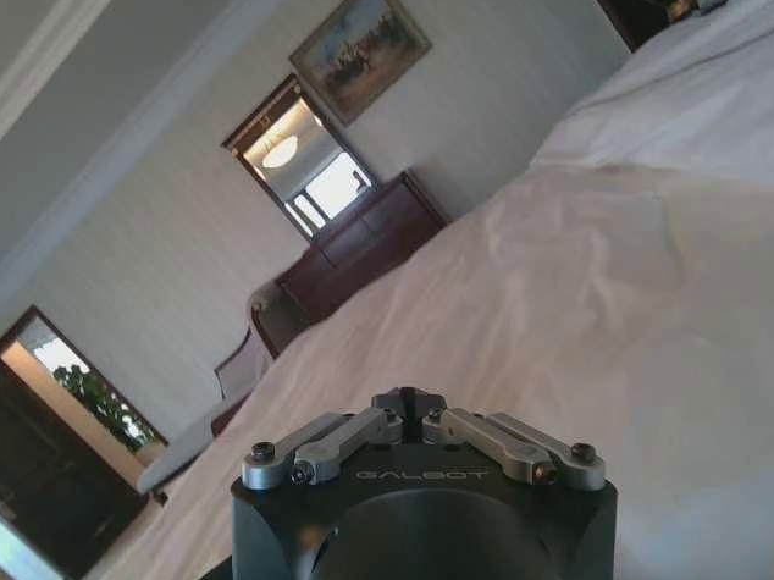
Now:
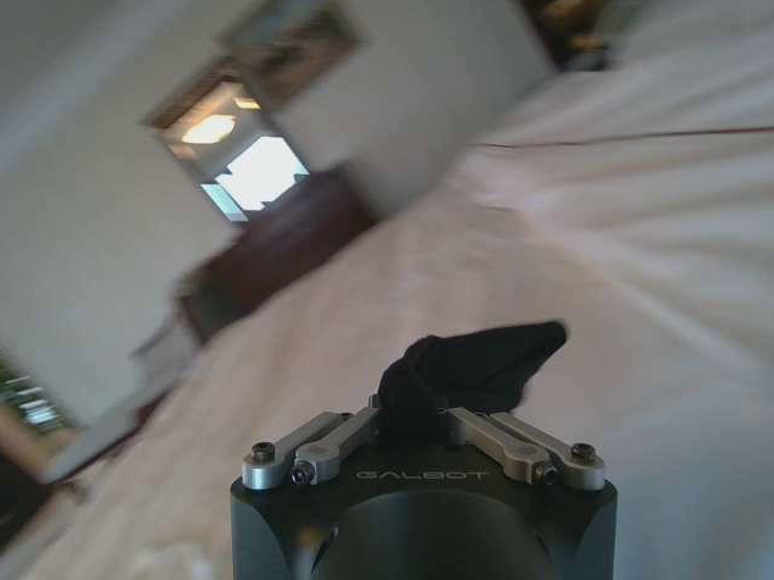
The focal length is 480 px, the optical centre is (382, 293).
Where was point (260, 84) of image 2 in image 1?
[325, 101]
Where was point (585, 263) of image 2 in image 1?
[752, 190]
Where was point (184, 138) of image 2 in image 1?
[257, 157]
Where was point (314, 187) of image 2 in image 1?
[382, 196]
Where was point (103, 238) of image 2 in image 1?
[184, 259]
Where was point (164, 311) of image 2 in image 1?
[241, 326]
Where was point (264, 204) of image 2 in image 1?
[334, 217]
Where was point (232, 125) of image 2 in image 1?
[301, 140]
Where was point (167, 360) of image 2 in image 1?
[245, 376]
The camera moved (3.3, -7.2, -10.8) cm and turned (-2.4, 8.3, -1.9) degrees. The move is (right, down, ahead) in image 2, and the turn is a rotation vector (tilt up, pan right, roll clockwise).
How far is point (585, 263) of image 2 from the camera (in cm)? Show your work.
In image 1: (752, 190)
Lens distortion: small
With the camera's turn undone = (752, 190) rotated by (2.4, -8.3, 1.9) degrees = (657, 190)
Parallax in y = 190 - 263 = -73 px
Pixels from centre = 190 - 293 = -103 px
Depth = (focal length · move down - pixels from centre · move ahead) / parallax = (480 · (-7.2) - (-103) · (-10.8)) / (-73) = (-3456 - 1112.4) / (-73) = -4568.4 / (-73) = 62.6 cm
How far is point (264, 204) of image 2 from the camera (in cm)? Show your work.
In image 1: (334, 217)
Lens distortion: small
With the camera's turn undone = (334, 217) rotated by (2.4, -8.3, 1.9) degrees = (265, 191)
Parallax in y = 191 - 204 = -13 px
Pixels from centre = 191 - 293 = -102 px
Depth = (focal length · move down - pixels from centre · move ahead) / parallax = (480 · (-7.2) - (-102) · (-10.8)) / (-13) = (-3456 - 1101.6) / (-13) = -4557.6 / (-13) = 350.6 cm
